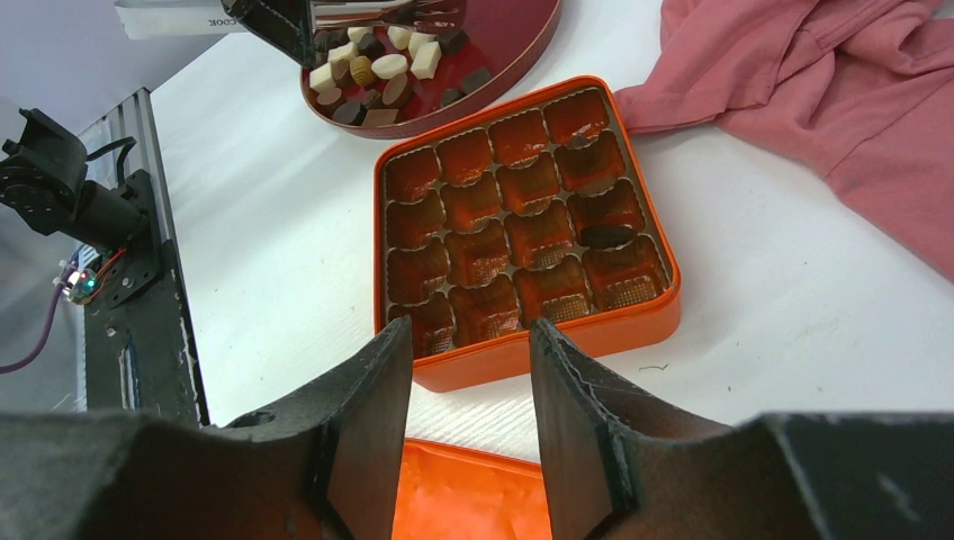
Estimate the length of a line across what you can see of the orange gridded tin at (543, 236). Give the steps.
Physical size ≈ 18.2 cm
Edge pixels: (374, 298), (648, 198)
Size in pixels = √((648 − 374)² + (298 − 198)²) = 292 px
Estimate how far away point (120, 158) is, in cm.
65.0
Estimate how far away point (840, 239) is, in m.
0.288
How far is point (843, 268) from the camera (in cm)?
28.0
